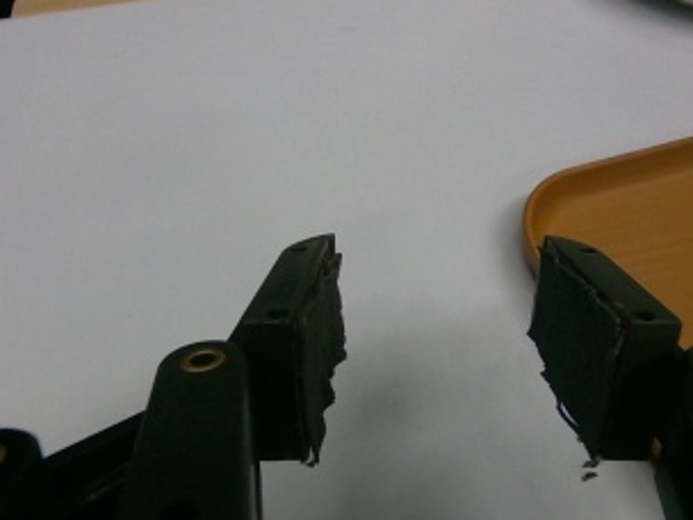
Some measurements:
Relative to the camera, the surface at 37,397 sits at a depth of 6.3 in.
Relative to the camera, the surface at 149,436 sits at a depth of 2.3 in.
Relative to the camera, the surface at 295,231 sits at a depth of 7.6 in.
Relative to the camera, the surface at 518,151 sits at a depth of 8.4 in.
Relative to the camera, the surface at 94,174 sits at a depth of 8.7 in.
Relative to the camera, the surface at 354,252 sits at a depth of 7.3 in.
